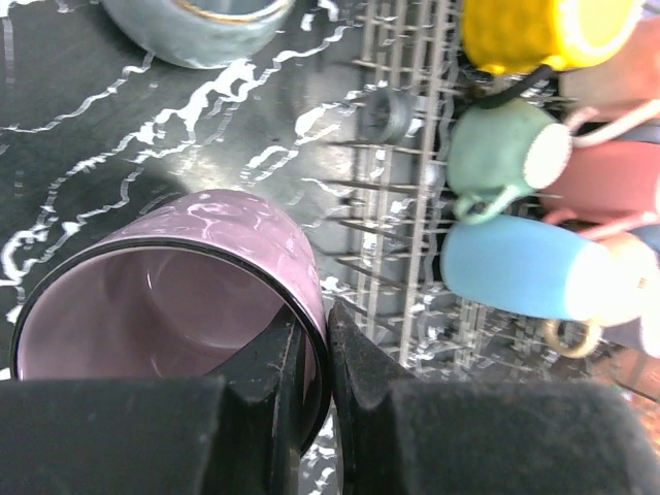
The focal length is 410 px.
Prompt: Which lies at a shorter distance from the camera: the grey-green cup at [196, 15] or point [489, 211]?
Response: The grey-green cup at [196, 15].

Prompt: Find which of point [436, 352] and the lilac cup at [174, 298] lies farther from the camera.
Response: Point [436, 352].

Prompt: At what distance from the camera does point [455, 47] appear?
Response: 0.328 m.

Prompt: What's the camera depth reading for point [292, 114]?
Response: 0.282 m.

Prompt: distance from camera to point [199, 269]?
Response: 0.166 m.

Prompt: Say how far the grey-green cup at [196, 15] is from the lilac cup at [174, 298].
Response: 0.116 m.

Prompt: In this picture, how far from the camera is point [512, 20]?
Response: 0.278 m.

